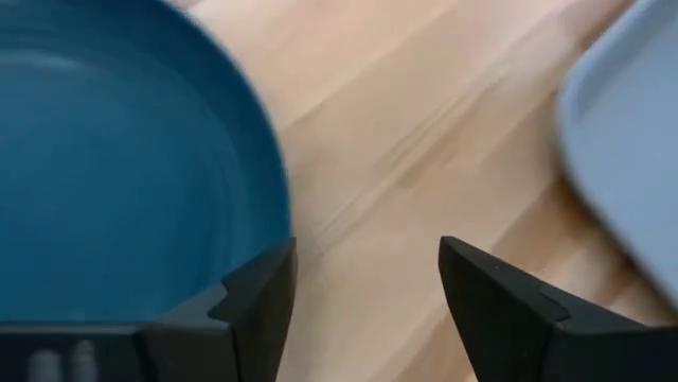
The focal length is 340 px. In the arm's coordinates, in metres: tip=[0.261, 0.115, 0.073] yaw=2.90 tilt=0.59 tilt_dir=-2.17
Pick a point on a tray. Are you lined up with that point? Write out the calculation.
Tray: at (634, 133)
Spot straight below the gripper: (325, 258)
Gap right in the image: about 0.240 m
Gap up in the image: about 0.094 m
Image right, in the arm's axes = (cos(yaw), sin(yaw)) = (cos(2.90), sin(2.90)) = (-0.971, 0.239)
Image up, in the arm's axes = (-sin(yaw), cos(yaw)) = (-0.239, -0.971)
Move = gap right * image right + gap up * image up = 0.240 * (-0.971, 0.239) + 0.094 * (-0.239, -0.971) = (-0.256, -0.034) m
New position = tip + move = (0.261, 0.115) + (-0.256, -0.034) = (0.005, 0.081) m
Distance to move = sqrt((-0.256)^2 + (-0.034)^2) = 0.258 m
Lined up (within 0.02 m)? 0.258 >= 0.02, so no
